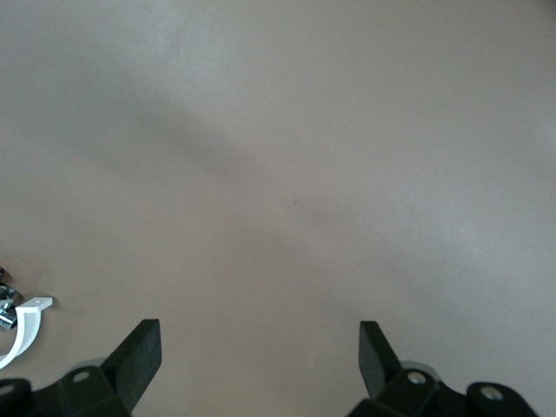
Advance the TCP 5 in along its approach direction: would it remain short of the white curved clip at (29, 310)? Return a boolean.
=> True
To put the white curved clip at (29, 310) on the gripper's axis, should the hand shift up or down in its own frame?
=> Down
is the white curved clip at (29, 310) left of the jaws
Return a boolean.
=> True
